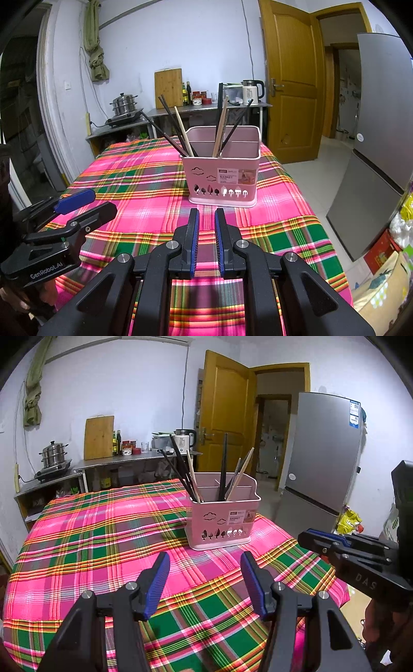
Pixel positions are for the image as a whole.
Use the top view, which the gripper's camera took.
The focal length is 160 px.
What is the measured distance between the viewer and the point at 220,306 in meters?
0.155

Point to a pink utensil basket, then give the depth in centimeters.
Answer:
(222, 178), 29.2 centimeters

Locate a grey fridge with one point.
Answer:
[382,134]

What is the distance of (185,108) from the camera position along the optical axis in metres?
1.425

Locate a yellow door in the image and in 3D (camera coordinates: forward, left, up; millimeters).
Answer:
(292, 72), at (1192, -878, 1018)

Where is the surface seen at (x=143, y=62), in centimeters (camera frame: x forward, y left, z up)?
(135.2, 68.6, 123.2)

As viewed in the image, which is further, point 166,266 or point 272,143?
point 272,143

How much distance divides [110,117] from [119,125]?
508mm

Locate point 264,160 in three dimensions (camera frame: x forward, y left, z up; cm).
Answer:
(44.4, -17.5, 3.9)

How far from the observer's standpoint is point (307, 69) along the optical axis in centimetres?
115.9

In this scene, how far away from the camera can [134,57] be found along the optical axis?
1.306 meters

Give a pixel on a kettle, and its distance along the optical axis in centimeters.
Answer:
[252,91], 121.3 centimeters

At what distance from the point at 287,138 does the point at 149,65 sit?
1730 millimetres

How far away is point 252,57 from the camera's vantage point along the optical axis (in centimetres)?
139.7

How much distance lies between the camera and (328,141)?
228.1 cm

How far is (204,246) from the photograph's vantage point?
244 mm

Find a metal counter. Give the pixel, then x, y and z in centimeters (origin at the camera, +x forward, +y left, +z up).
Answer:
[207, 109], at (128.1, -1.4, 55.0)

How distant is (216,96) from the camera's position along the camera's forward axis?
1579 millimetres

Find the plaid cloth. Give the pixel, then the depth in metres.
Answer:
(144, 181), 0.431 metres

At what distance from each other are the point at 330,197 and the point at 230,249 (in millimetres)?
1641

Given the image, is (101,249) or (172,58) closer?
(101,249)

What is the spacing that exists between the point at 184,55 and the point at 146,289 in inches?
73.94

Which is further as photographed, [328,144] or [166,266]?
[328,144]
